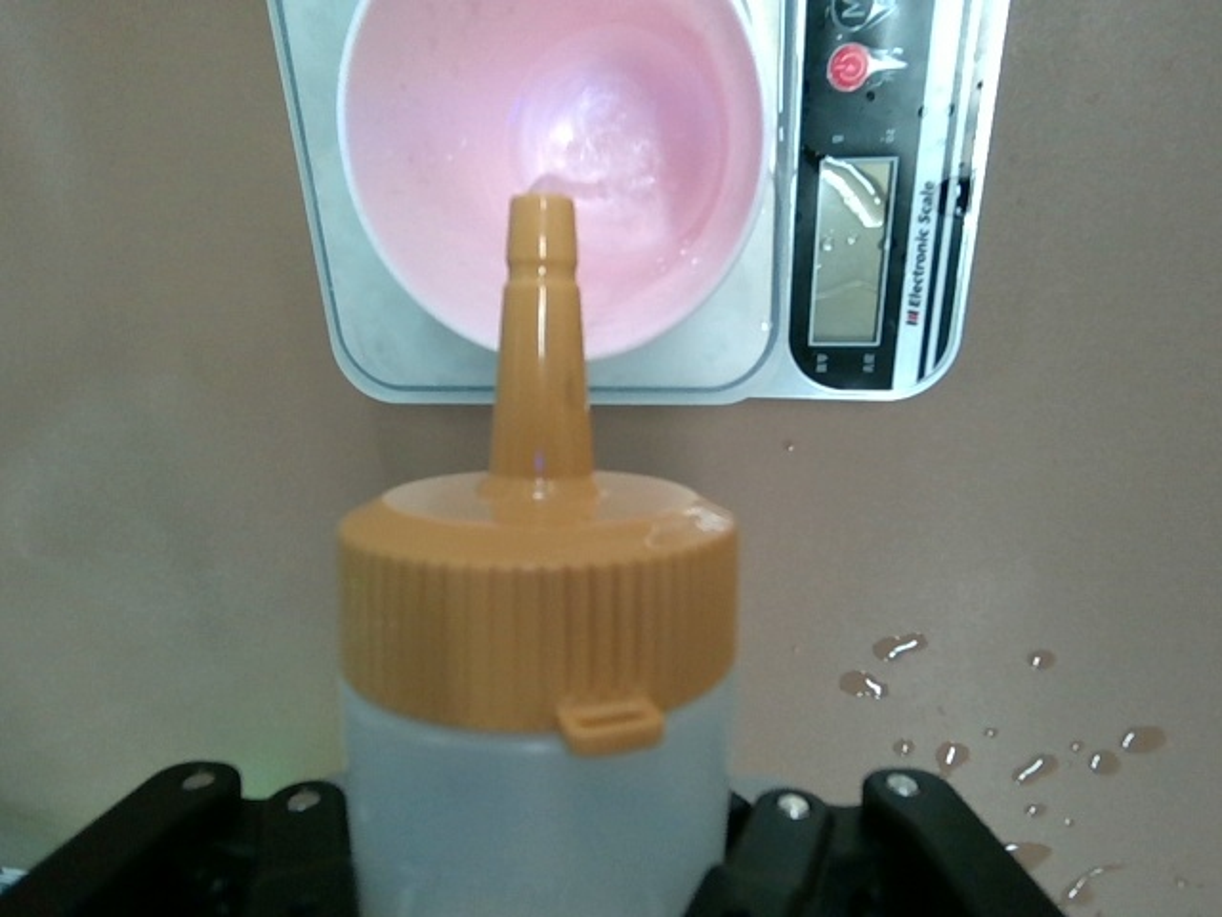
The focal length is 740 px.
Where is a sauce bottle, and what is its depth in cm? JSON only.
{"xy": [537, 784], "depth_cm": 7.4}
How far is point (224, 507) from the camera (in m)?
0.32
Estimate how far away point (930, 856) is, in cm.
8.9
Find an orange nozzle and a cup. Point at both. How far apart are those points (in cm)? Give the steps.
Orange nozzle: pixel (537, 323), depth ≈ 9.9 cm
Cup: pixel (632, 170), depth ≈ 19.3 cm
Difference across the image ≈ 6.0 cm
Depth difference = 19.3 - 9.9 = 9.4 cm
Straight-line distance = √(difference across the image² + depth difference²) = √(6.0² + 9.4²) = 11.2 cm
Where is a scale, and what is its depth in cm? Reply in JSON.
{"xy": [860, 230], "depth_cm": 21.8}
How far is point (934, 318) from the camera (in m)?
0.22
